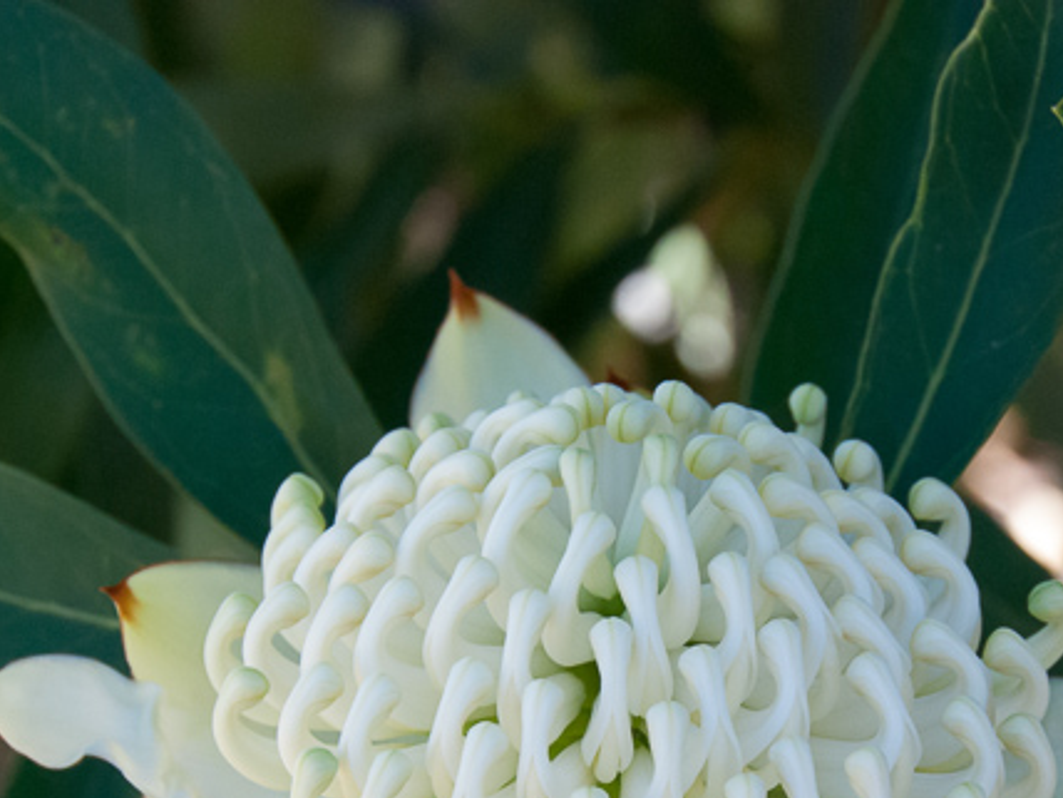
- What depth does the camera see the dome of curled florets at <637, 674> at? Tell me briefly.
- About 25.6 centimeters.
